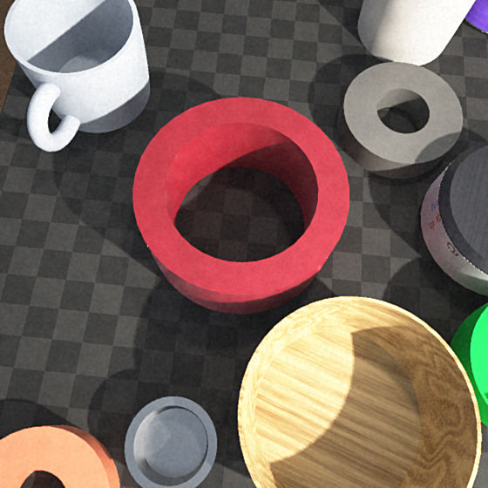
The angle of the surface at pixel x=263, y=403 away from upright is 90 degrees.
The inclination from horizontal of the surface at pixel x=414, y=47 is 88 degrees.
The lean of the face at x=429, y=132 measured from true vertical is 90 degrees.
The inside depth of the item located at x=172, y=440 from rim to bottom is 1.6cm.
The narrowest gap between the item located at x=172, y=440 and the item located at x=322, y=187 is 4.8cm.
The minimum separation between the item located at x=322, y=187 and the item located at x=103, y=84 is 4.2cm.
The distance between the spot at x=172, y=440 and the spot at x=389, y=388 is 11.4cm.
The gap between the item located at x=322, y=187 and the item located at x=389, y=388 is 1.2cm.
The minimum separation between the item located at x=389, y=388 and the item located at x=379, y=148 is 9.3cm.
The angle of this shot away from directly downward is 19 degrees.
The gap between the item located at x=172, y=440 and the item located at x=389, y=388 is 1.4cm.
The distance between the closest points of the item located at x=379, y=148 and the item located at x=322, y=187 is 2.9cm.
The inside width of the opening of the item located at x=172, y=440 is 3.5cm.
